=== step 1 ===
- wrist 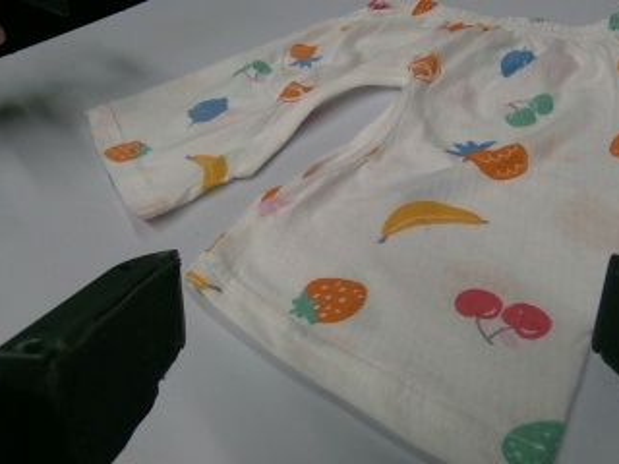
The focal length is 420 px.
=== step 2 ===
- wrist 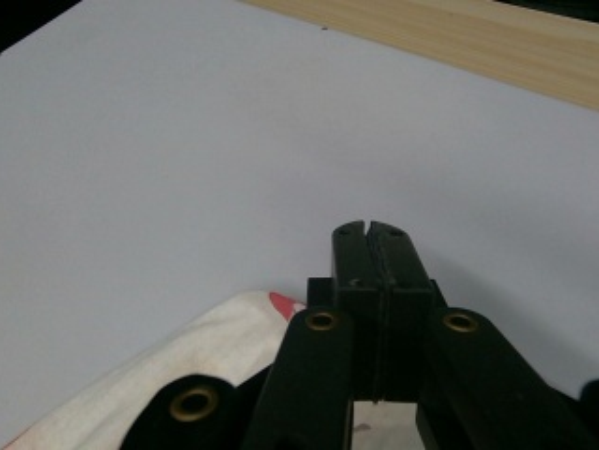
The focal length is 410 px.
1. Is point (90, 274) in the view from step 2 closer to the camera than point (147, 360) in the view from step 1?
no
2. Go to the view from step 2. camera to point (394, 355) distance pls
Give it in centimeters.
~8cm
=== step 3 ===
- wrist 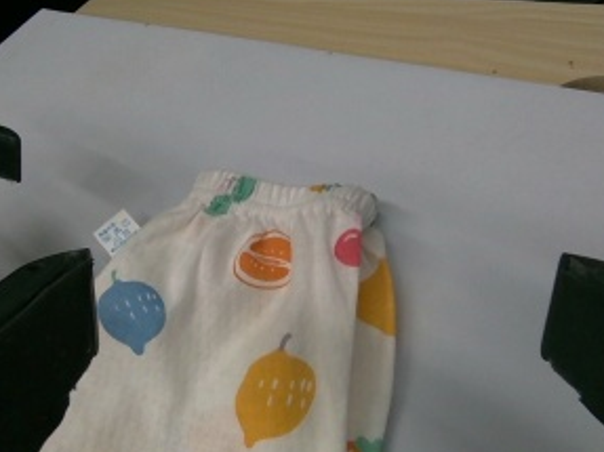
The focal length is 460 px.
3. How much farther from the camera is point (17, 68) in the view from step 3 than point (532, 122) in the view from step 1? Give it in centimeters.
22cm
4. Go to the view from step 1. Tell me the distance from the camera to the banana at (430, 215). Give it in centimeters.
~19cm
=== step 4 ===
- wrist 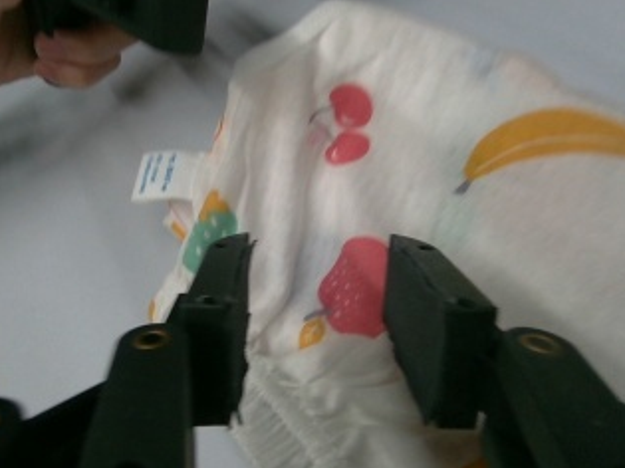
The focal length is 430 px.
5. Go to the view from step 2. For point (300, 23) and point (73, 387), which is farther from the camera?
point (300, 23)
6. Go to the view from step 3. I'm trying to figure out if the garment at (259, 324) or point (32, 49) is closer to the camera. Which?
the garment at (259, 324)
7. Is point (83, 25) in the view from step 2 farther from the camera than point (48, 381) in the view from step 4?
yes
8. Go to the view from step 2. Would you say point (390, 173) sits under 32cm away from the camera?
yes
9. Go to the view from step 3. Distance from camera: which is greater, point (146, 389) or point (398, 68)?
point (398, 68)
